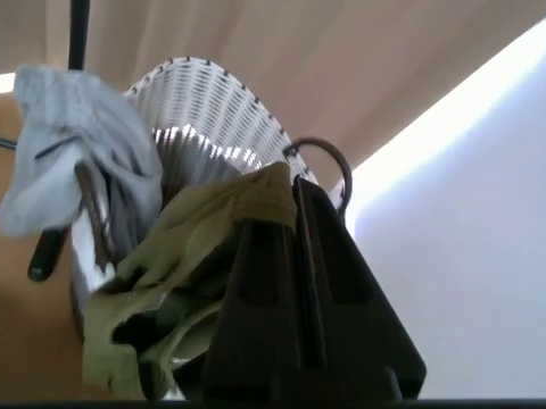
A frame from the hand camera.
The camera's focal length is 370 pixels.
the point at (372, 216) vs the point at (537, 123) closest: the point at (537, 123)
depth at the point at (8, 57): 80.4 centimeters
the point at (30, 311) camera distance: 65.8 centimeters
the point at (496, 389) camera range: 59.3 centimeters
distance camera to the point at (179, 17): 77.4 centimeters
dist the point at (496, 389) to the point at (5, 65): 114.6 centimeters
